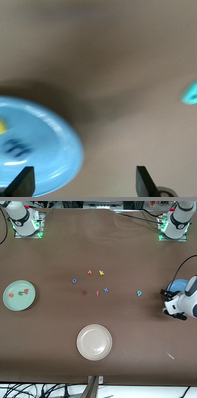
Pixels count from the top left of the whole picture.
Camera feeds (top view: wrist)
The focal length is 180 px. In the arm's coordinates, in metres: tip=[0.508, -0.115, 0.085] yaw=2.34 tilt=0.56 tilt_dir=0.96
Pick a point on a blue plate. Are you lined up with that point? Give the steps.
Blue plate: at (47, 149)
Where the gripper would land: (80, 109)
Offset right in the picture ≈ -0.054 m
Offset up in the picture ≈ -0.062 m
Picture right, in the arm's axes = (cos(yaw), sin(yaw)) = (cos(2.34), sin(2.34)) = (-0.696, 0.718)
Picture up, in the arm's axes = (-sin(yaw), cos(yaw)) = (-0.718, -0.696)
Move = offset right * picture right + offset up * picture up = -0.054 * (-0.696, 0.718) + (-0.062) * (-0.718, -0.696) = (0.082, 0.004) m
Target = tip + move = (0.508, -0.115) + (0.082, 0.004) = (0.590, -0.111) m
Length of the move = sqrt(0.082^2 + 0.004^2) = 0.082 m
Lined up (within 0.02 m)? 0.082 >= 0.02, so no
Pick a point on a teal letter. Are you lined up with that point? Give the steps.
Teal letter: at (193, 92)
Where the gripper would land: (80, 109)
Offset right in the picture ≈ 0.150 m
Offset up in the picture ≈ 0.014 m
Picture right, in the arm's axes = (cos(yaw), sin(yaw)) = (cos(2.34), sin(2.34)) = (-0.696, 0.718)
Picture up, in the arm's axes = (-sin(yaw), cos(yaw)) = (-0.718, -0.696)
Move = offset right * picture right + offset up * picture up = 0.150 * (-0.696, 0.718) + 0.014 * (-0.718, -0.696) = (-0.114, 0.098) m
Target = tip + move = (0.508, -0.115) + (-0.114, 0.098) = (0.394, -0.017) m
Length of the move = sqrt((-0.114)^2 + 0.098^2) = 0.150 m
Lined up (within 0.02 m)? 0.150 >= 0.02, so no
